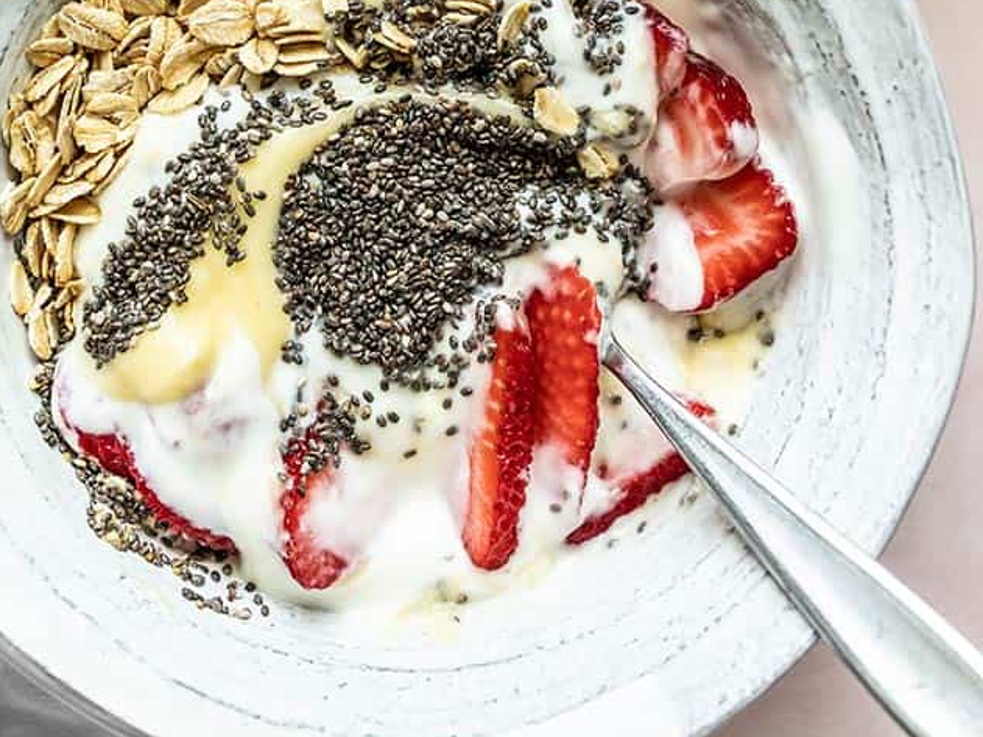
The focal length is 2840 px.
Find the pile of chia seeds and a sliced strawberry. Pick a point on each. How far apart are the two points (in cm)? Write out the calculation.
Pile of chia seeds: pixel (430, 229), depth ≈ 45.0 cm
Sliced strawberry: pixel (500, 449), depth ≈ 44.9 cm
Gap in the image plane ≈ 3.6 cm
Depth gap = 45.0 - 44.9 = 0.1 cm
Distance = √(gap in the image plane² + depth gap²) = √(3.6² + 0.1²) = 3.6 cm
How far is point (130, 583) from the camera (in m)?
0.45
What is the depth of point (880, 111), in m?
0.44
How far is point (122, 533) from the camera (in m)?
0.45
